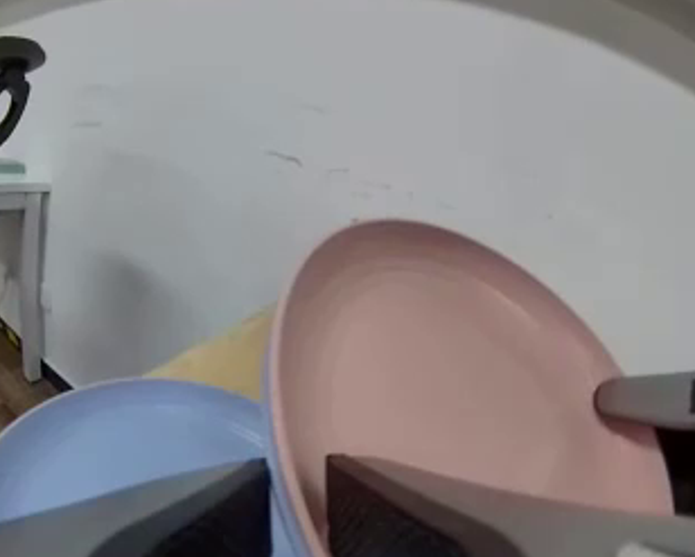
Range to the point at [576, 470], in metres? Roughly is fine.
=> It's roughly 0.18 m from the lens.
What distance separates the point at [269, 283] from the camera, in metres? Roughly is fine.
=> Around 0.64 m.
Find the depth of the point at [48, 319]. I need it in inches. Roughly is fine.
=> Its depth is about 35 in.
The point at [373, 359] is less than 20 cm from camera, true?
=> yes
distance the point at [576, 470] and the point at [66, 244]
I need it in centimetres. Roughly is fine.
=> Just about 118 cm.
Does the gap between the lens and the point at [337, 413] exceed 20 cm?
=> no
